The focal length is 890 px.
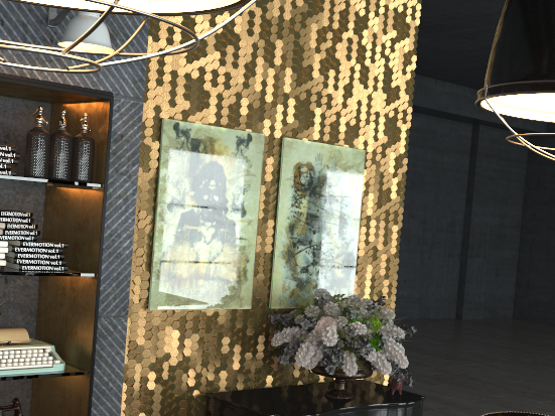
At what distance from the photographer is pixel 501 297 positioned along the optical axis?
1787 cm

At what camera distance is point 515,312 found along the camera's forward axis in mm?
18108

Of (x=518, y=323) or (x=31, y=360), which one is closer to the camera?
(x=31, y=360)

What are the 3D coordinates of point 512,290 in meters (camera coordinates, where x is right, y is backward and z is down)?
(4.85, -18.10, 1.70)

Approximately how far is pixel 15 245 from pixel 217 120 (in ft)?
4.73

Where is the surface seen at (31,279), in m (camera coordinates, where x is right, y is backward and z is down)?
(-1.34, -5.01, 0.39)

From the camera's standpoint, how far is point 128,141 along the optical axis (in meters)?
4.67

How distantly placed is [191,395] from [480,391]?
17.7ft

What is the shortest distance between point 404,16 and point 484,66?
7.98 metres

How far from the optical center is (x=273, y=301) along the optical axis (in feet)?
18.4

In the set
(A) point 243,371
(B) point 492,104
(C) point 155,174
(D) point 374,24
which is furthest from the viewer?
(D) point 374,24

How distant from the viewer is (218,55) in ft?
17.4

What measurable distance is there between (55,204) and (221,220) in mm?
947

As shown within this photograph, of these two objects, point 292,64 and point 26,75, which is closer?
point 26,75

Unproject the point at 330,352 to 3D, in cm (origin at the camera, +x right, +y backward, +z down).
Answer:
(32, -528, 86)

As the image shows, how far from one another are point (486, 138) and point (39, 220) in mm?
13447

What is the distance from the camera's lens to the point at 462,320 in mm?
16974

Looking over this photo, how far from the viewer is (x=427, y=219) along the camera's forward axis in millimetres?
16590

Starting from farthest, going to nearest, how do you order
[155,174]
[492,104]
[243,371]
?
[243,371] > [155,174] > [492,104]

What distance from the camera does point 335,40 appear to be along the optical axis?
19.3 ft

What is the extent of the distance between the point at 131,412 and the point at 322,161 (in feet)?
6.48

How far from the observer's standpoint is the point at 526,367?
11800 millimetres

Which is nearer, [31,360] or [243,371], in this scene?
[31,360]
